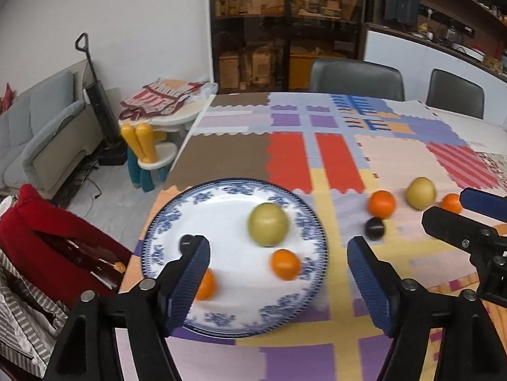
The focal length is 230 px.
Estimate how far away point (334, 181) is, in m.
0.354
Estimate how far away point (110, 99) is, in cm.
144.9
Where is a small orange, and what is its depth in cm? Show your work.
Position in the image: (286, 265)
Edges: (275, 274), (295, 255)
Apparent size = sqrt((295 - 275)^2 + (274 - 255)^2) = 28 px
True size: about 2.8 cm
Depth = focal length * true size / apparent size = 230 * 2.8 / 28 = 23.0 cm
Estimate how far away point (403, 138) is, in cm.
47.9
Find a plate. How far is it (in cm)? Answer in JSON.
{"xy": [251, 303], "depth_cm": 20.1}
